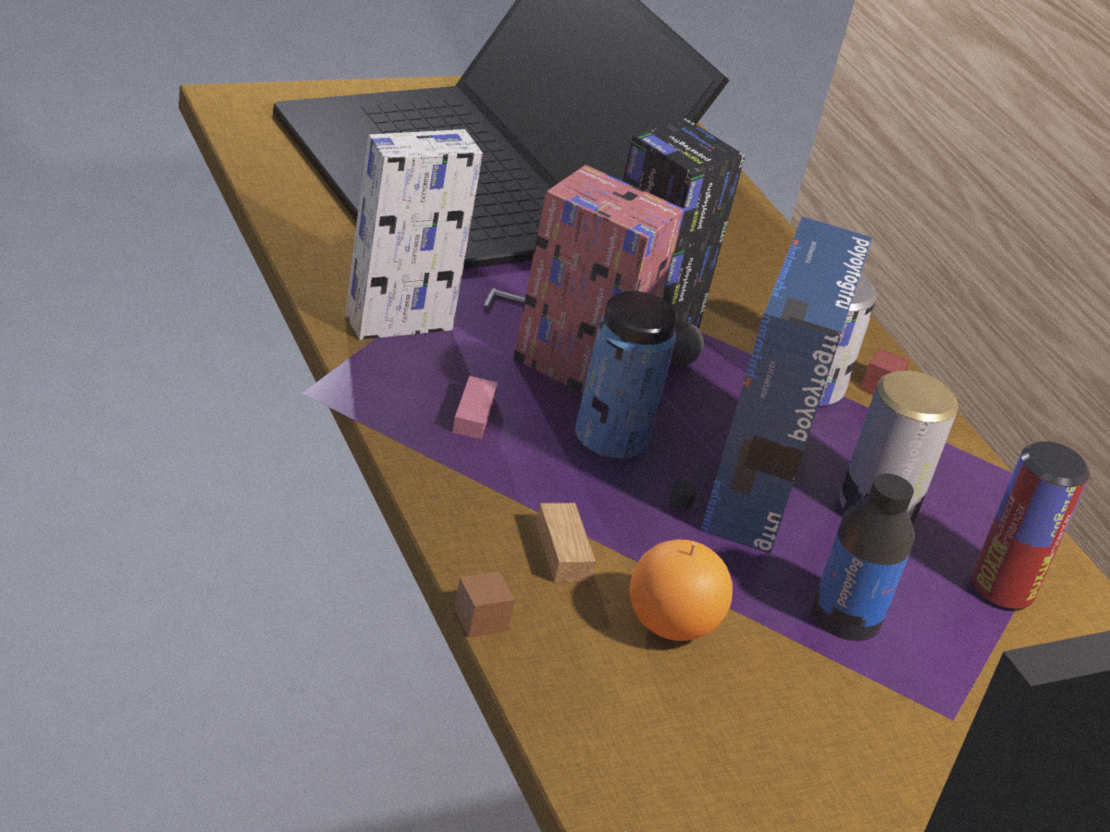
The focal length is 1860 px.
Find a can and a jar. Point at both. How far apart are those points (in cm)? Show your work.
Can: pixel (1029, 524), depth ≈ 141.3 cm
Jar: pixel (626, 374), depth ≈ 147.6 cm
Gap in the image plane ≈ 32.6 cm
Depth gap = 147.6 - 141.3 = 6.3 cm
Straight-line distance = √(gap in the image plane² + depth gap²) = √(32.6² + 6.3²) = 33.2 cm
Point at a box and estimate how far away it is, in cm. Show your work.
Pixel: (412, 232)
Edge pixels: (356, 227), (466, 241)
Span in the image = √((466 - 356)² + (241 - 227)²) = 111 px
Physical span ≈ 9.4 cm
Distance = focal length · physical span / span in the image = 1860 · 9.4 / 111 = 157.5 cm
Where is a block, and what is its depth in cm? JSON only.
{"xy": [474, 408], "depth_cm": 152.8}
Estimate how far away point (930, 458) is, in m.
1.473
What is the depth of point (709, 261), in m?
1.653
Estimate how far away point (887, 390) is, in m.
1.463
